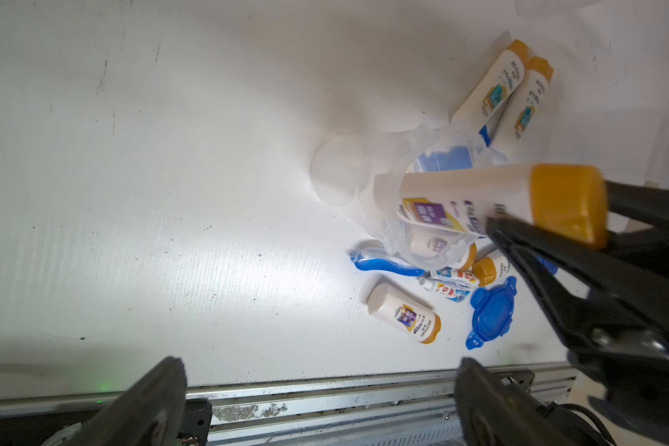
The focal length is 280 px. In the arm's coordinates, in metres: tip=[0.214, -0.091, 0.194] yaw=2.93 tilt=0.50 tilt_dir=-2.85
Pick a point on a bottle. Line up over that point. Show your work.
Bottle: pixel (391, 306)
Where the gripper would land: (234, 230)
Gap right in the image ≈ 0.166 m
Gap up in the image ≈ -0.101 m
Image right, in the arm's axes = (cos(yaw), sin(yaw)) = (cos(2.93), sin(2.93)) = (-0.978, 0.210)
Image up, in the arm's axes = (-sin(yaw), cos(yaw)) = (-0.210, -0.978)
Move = gap right · image right + gap up · image up = 0.166 · (-0.978, 0.210) + (-0.101) · (-0.210, -0.978) = (-0.141, 0.134) m
Goal = tip + move = (0.214, -0.091) + (-0.141, 0.134) = (0.073, 0.043) m
Distance to move = √((-0.141)² + 0.134²) = 0.195 m
Lined up before the move (within 0.02 m)? 0.195 ≥ 0.02, so no
